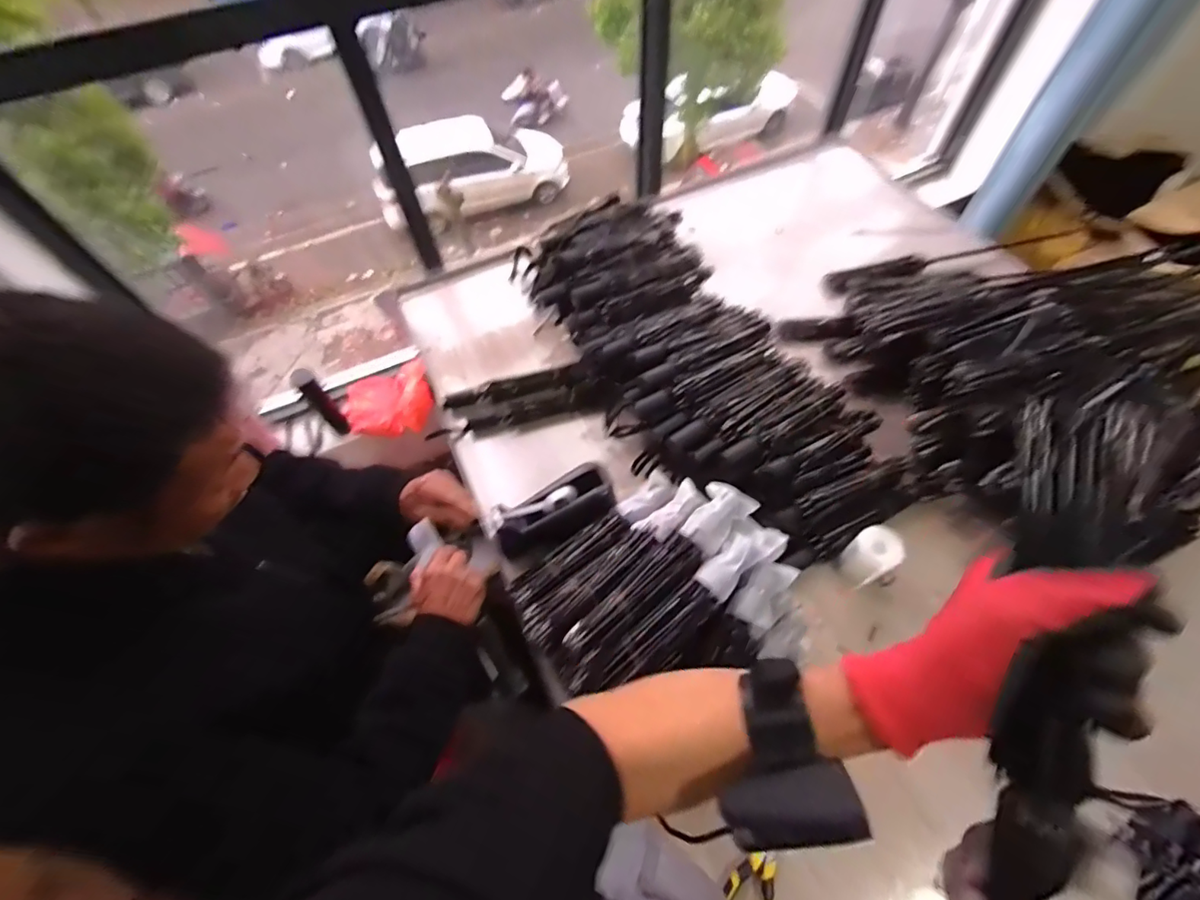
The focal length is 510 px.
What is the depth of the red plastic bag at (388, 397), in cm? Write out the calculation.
Opposite edges: (347, 422), (431, 390)
Actual span ~ 25.3 cm
Span in the image = sqrt((431 - 347)**2 + (422 - 390)**2) = 90 px
Depth = focal length * actual span / span in the image = 510 * 25.3 / 90 = 143.4 cm
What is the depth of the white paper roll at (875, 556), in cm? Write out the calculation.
Opposite edges: (894, 531), (852, 583)
Actual span ~ 10.0 cm
Span in the image = sqrt((894 - 852)**2 + (583 - 531)**2) = 67 px
Depth = focal length * actual span / span in the image = 510 * 10.0 / 67 = 76.1 cm
